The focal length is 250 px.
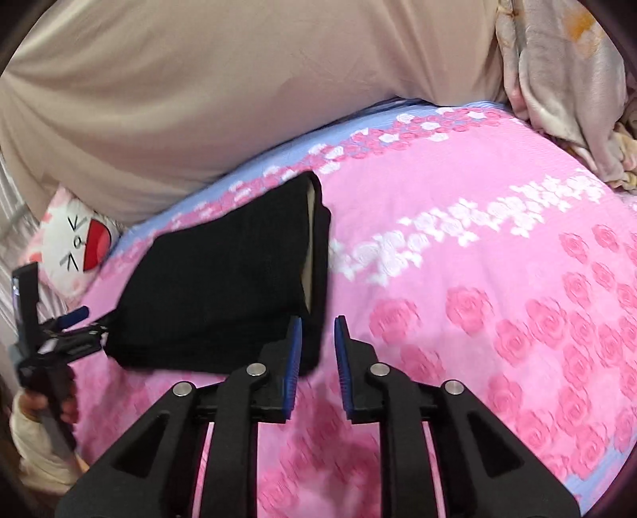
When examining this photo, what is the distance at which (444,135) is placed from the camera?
0.308 metres

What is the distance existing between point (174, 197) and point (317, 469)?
2.228 ft

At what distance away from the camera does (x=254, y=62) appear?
0.306 meters

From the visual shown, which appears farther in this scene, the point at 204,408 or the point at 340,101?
the point at 340,101

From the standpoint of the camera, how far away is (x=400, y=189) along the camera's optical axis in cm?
25.3

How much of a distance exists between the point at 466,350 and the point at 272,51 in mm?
465

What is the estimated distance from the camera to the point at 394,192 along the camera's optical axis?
25.3cm

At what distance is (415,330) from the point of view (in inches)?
5.57

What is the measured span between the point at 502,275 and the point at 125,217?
92.3 cm

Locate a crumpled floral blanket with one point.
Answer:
(565, 80)

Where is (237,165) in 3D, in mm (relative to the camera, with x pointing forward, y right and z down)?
(530, -187, -219)

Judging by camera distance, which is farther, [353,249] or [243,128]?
[243,128]

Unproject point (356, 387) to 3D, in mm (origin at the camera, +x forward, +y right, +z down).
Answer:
(73, 13, 43)

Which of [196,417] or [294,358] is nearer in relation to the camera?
[196,417]

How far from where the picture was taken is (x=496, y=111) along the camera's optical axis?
0.302 metres

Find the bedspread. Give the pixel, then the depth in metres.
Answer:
(498, 279), 0.136 metres

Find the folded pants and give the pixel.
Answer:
(223, 287)

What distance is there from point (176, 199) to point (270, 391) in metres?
0.668

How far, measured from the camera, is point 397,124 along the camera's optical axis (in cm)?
38.2

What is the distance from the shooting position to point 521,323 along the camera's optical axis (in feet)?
0.354
